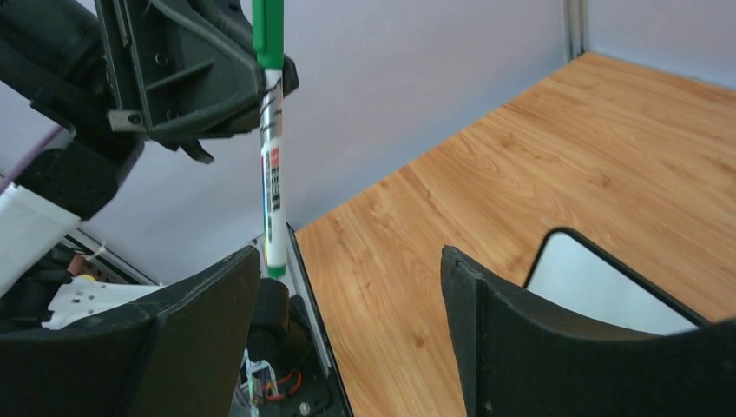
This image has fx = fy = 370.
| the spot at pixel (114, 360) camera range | 0.063 meters. |
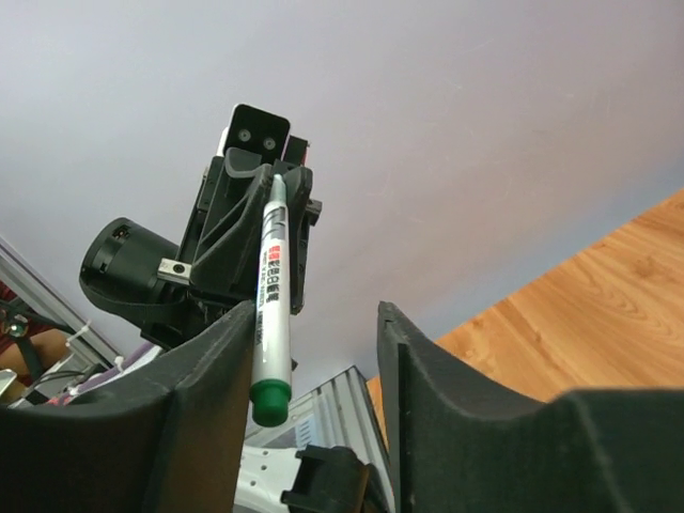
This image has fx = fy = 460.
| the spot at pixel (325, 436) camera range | 0.709 meters. |
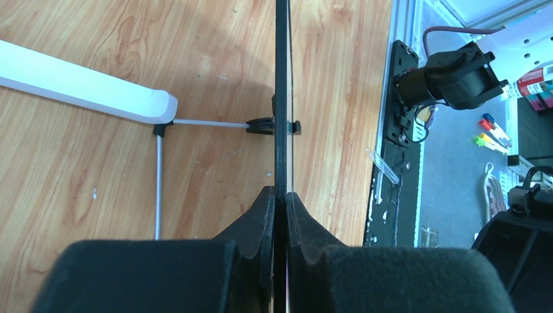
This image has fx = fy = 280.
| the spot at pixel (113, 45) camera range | 0.271 meters. |
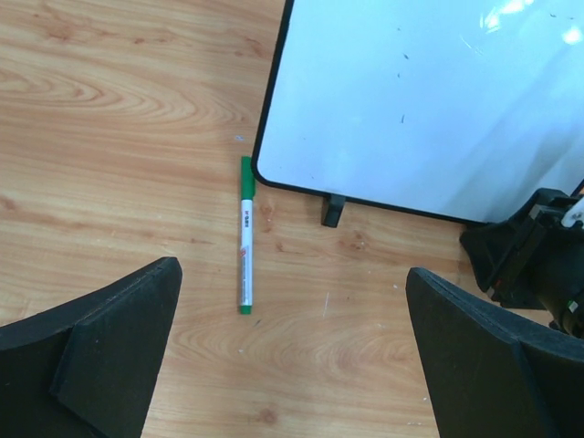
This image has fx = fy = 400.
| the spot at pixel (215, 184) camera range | 0.360 meters. |
